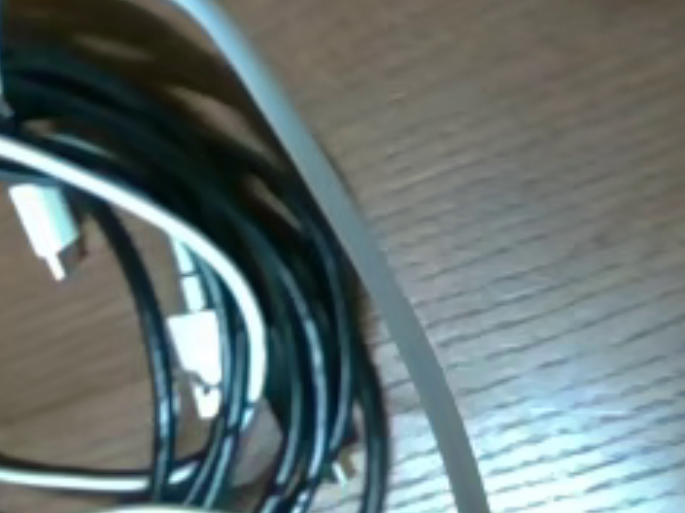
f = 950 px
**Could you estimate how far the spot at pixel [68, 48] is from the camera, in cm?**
21.3

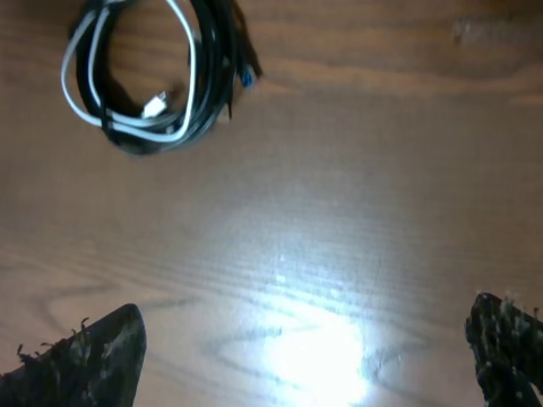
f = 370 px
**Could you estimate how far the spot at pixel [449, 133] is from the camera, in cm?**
24.3

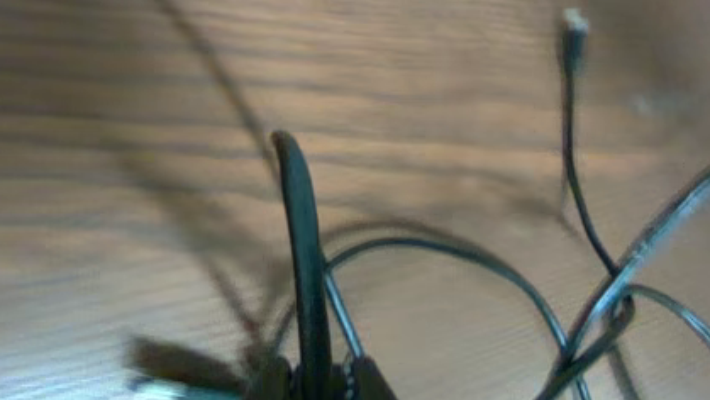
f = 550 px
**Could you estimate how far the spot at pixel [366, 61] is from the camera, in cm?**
24.3

